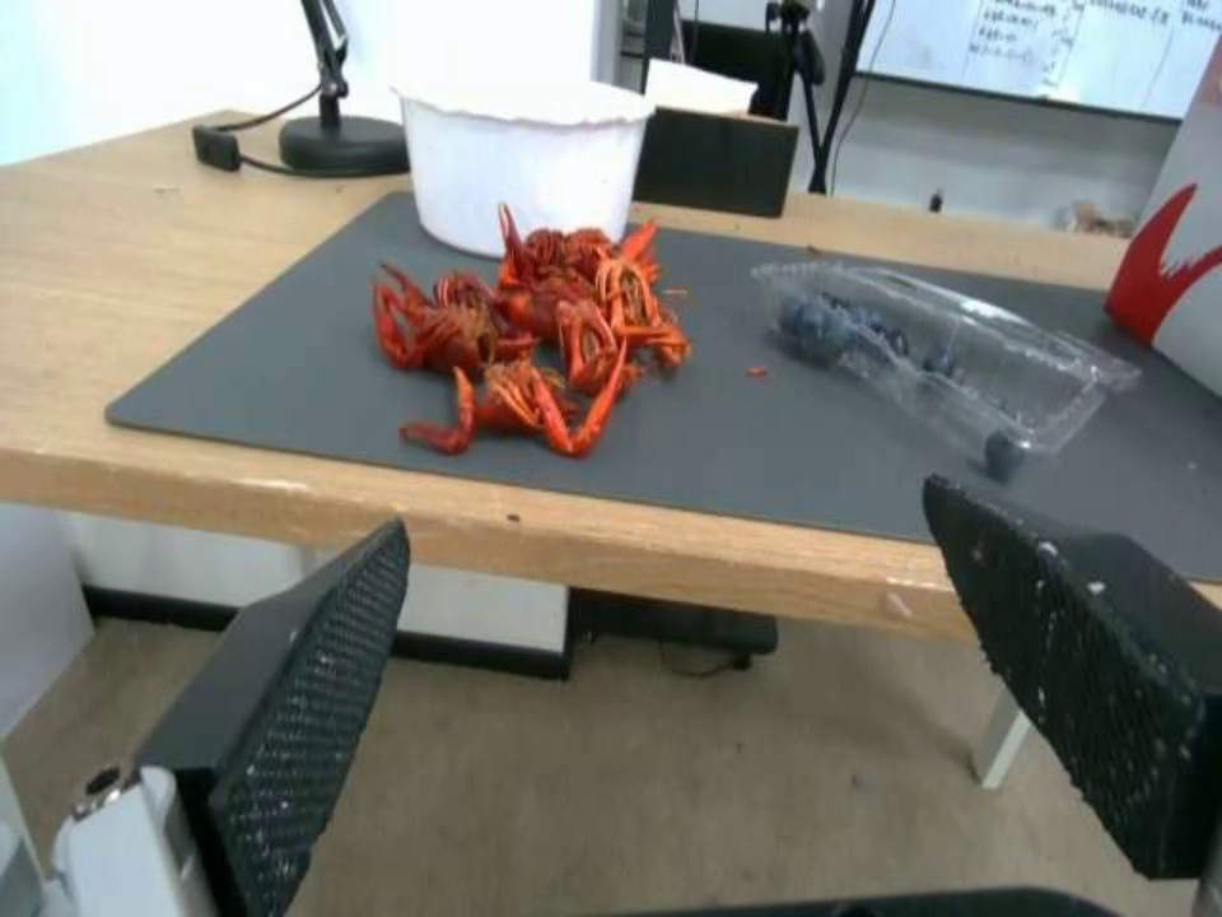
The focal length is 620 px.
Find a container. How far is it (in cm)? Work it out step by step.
Position in the image: (549, 150)
Endpoints: (412, 171), (640, 154)
Size in the image = √((640 − 412)² + (171 − 154)²) = 229 px
True size ≈ 18.8 cm
Distance = focal length × true size ÷ size in the image = 620 × 18.8 ÷ 229 = 50.9 cm
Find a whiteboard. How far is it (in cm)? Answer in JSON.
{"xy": [1127, 55], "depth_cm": 222.3}
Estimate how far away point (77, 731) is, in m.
1.084
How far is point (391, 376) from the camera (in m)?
0.352
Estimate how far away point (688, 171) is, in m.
0.696
